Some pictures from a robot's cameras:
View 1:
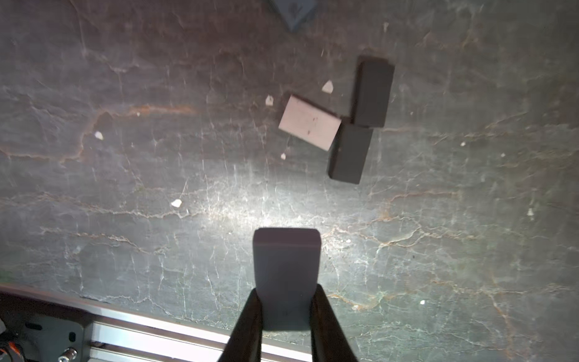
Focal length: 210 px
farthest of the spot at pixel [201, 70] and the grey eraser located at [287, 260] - The spot at pixel [201, 70]
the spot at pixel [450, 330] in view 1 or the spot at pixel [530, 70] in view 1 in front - The spot at pixel [530, 70] in view 1
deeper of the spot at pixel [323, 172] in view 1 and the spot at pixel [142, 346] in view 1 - The spot at pixel [142, 346] in view 1
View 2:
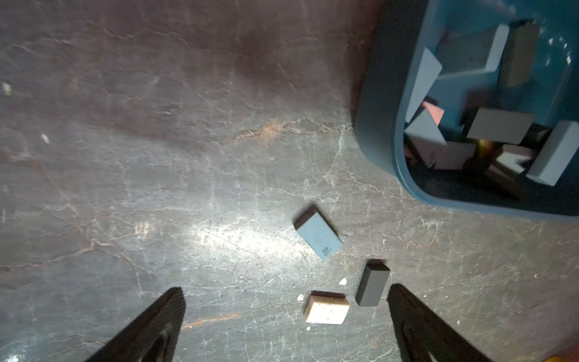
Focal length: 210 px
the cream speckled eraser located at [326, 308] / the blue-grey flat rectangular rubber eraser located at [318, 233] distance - 3.3 inches
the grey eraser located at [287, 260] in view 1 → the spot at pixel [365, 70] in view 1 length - 5.7 inches
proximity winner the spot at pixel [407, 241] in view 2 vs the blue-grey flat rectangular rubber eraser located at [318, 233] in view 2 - The blue-grey flat rectangular rubber eraser located at [318, 233] in view 2
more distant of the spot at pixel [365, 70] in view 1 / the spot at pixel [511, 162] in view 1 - The spot at pixel [511, 162] in view 1
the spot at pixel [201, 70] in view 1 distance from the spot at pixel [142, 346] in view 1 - 10.2 inches
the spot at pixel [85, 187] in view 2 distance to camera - 5.6 inches
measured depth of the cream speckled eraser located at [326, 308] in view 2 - 8.6 inches
